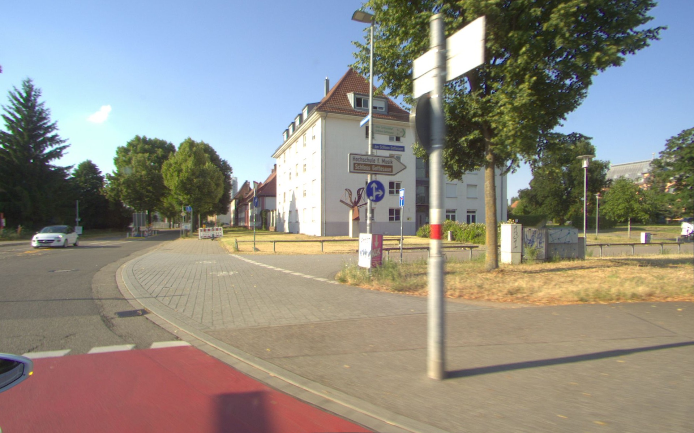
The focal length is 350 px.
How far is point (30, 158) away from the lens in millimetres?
43462

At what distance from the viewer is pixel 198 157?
41742 millimetres

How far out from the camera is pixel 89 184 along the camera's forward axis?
2484 inches

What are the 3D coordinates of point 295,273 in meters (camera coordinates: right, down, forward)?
(-1.61, 1.51, 11.01)

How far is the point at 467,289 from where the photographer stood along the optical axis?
303 inches

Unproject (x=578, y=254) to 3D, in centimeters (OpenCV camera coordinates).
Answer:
(853, 112, 1309)

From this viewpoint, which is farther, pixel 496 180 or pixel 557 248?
pixel 557 248

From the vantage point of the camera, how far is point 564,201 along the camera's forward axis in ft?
218

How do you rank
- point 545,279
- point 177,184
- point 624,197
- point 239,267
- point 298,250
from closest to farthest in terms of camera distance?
1. point 545,279
2. point 239,267
3. point 298,250
4. point 624,197
5. point 177,184

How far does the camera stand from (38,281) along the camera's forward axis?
9.30 m

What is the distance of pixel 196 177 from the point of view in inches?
1577

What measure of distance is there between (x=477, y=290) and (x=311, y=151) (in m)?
32.0

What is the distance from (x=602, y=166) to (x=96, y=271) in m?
73.9

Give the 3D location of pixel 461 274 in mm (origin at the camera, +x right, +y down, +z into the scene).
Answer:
(2903, 1265, 9074)

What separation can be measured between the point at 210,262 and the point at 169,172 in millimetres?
30597

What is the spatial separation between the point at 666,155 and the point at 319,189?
59492 millimetres

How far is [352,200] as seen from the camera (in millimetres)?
35296

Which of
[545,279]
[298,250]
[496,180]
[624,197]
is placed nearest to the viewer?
[545,279]

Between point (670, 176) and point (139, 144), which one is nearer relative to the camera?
point (670, 176)

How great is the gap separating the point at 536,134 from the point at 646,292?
391cm

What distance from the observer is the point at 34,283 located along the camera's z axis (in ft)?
29.5

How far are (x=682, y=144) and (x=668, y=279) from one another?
6586 cm

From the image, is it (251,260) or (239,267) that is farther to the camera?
(251,260)
